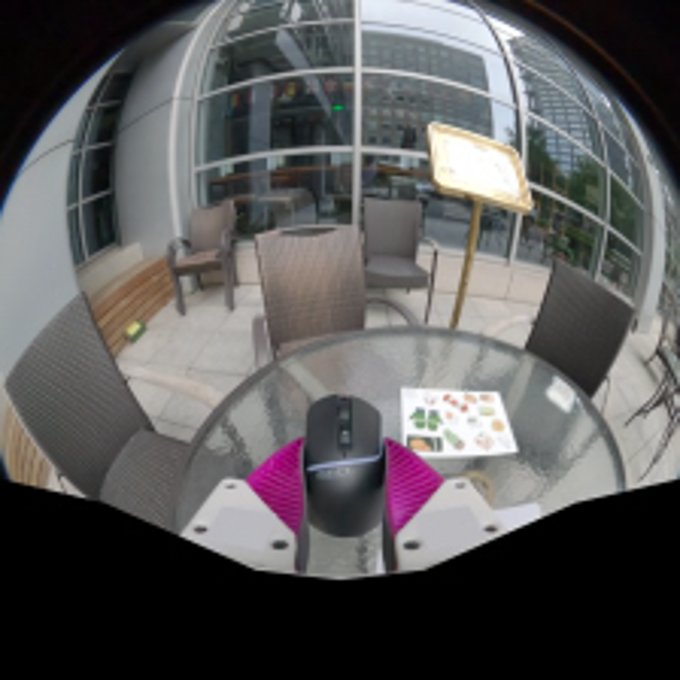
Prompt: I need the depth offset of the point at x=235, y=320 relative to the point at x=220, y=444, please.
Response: Looks like 1.81m.

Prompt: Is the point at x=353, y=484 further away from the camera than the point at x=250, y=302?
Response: Nope.

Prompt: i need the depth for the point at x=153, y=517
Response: Around 0.49m.

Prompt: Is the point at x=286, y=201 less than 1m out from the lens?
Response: Nope.

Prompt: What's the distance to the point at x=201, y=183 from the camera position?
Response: About 2.31m from the camera.

